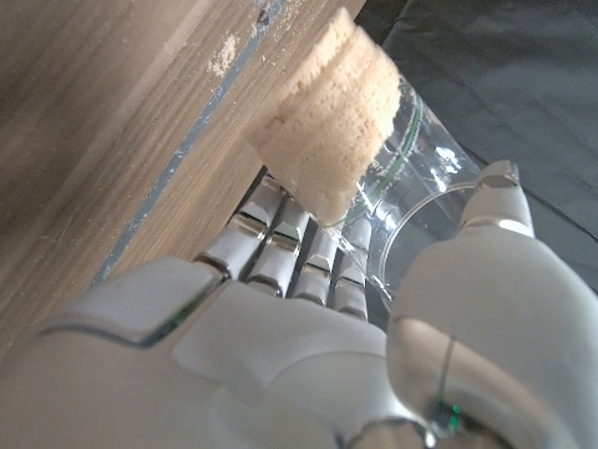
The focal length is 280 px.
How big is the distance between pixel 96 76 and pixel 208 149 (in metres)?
0.153

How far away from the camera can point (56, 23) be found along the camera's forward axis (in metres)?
0.142

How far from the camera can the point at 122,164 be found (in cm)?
22.3

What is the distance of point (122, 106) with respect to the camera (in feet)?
0.642

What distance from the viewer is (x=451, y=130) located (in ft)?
1.828

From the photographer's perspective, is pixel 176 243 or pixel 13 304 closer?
pixel 13 304

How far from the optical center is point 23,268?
19.9 centimetres

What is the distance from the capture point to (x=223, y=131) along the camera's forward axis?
33.2 cm

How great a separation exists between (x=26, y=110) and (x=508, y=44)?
0.783 m

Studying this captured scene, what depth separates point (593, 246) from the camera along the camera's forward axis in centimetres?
53.3

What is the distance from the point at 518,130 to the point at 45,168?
745 millimetres

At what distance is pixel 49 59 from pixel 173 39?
0.247 ft

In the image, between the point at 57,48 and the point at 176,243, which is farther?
the point at 176,243

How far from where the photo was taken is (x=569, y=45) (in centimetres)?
55.0

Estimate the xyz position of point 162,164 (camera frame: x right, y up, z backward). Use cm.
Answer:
(-11.5, 4.8, -26.5)

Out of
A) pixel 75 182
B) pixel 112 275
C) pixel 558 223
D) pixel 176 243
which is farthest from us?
pixel 558 223

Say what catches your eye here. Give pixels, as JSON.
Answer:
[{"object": "sugar cup", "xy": [350, 137]}]

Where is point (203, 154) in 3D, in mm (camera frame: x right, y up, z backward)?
(-99, 69, -321)
